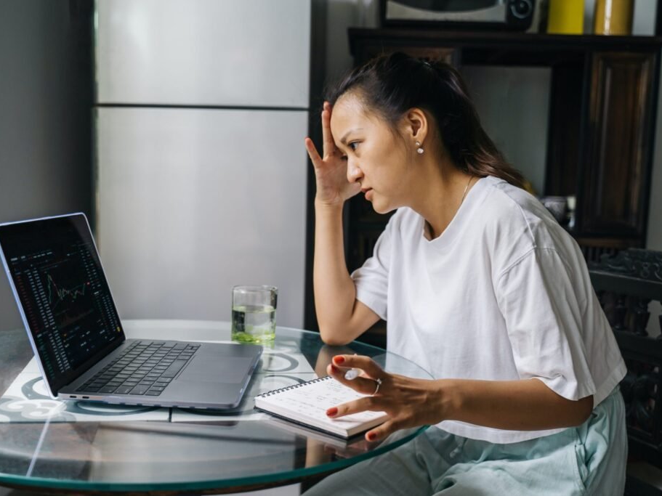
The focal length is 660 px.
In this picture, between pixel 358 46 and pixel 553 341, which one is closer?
pixel 553 341

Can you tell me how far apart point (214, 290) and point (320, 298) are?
88cm

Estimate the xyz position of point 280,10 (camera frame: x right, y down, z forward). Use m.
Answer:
(-0.15, -0.72, 2.02)

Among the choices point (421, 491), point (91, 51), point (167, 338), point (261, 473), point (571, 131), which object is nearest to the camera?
point (261, 473)

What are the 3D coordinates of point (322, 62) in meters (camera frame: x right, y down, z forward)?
(-0.03, -0.68, 2.42)

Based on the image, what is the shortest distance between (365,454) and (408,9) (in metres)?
1.81

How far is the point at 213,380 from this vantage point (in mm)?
940

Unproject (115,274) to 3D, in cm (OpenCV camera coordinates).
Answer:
(-69, 9, 212)

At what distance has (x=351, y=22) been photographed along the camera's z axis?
2603 mm

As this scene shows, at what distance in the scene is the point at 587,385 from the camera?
914 mm

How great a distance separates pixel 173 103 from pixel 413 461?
1393mm

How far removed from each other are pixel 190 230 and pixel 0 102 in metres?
0.65

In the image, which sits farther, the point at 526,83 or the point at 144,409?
the point at 526,83

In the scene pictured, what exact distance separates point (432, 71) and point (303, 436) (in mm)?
703

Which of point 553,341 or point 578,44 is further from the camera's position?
point 578,44

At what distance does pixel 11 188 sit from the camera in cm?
177

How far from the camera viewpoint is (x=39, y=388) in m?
0.94

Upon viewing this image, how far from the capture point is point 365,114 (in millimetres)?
1162

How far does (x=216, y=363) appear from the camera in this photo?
3.36 ft

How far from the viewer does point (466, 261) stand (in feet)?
3.54

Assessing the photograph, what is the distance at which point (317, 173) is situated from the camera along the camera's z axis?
1.37 meters

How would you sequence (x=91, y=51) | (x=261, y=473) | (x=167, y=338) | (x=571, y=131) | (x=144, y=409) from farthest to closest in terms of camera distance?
(x=571, y=131), (x=91, y=51), (x=167, y=338), (x=144, y=409), (x=261, y=473)

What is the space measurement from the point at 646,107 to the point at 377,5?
1.03 metres
